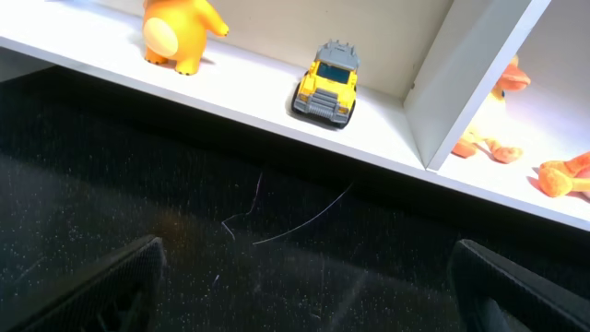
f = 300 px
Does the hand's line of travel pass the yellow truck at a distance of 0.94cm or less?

Nope

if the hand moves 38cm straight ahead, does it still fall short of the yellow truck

Nope

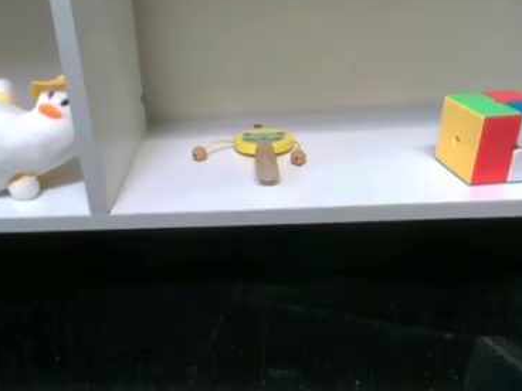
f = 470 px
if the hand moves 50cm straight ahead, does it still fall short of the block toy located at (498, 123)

Nope

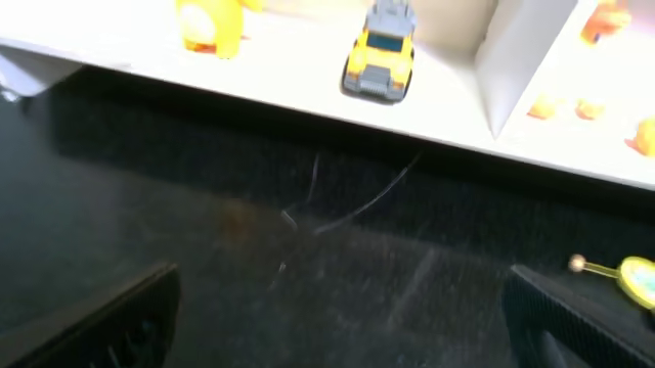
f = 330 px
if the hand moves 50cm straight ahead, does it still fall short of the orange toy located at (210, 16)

Nope

